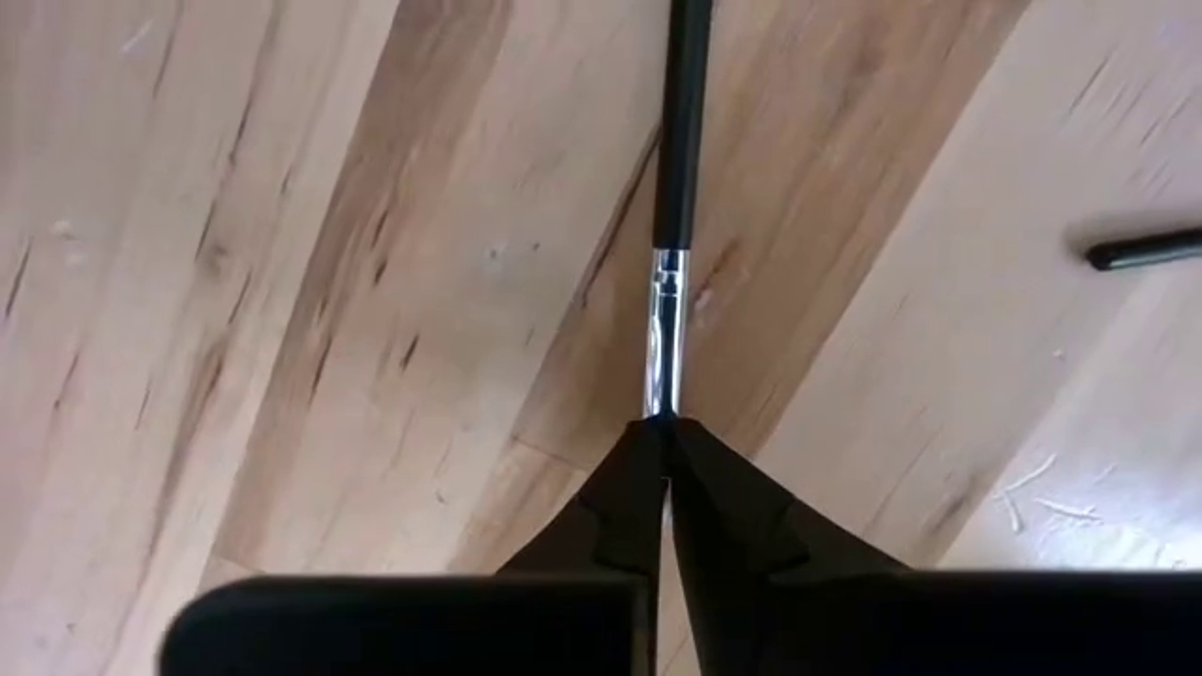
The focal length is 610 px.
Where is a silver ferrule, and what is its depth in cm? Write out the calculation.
Position in the image: (669, 265)
Edges: (660, 413), (671, 250)
Size in the image = sqrt((671 - 660)^2 + (413 - 250)^2) = 163 px
True size ≈ 2.7 cm
Depth = focal length * true size / size in the image = 610 * 2.7 / 163 = 10.1 cm
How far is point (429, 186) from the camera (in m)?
0.095
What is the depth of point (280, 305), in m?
0.101
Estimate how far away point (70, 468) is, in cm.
10.9
